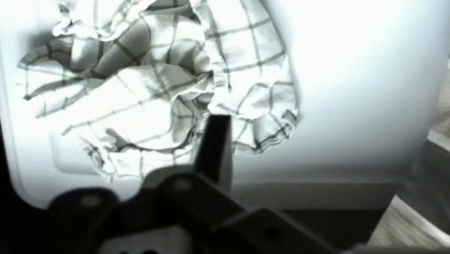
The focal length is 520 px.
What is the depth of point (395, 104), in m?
0.592
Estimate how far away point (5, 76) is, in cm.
55.6
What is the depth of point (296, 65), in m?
0.571
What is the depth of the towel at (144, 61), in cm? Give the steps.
Actual span ~ 26.9 cm
Edges: (22, 86), (277, 34)
Apparent span = sqrt((277 - 22)**2 + (86 - 34)**2) = 260 px
Depth = focal length * actual span / apparent span = 520 * 26.9 / 260 = 53.8 cm
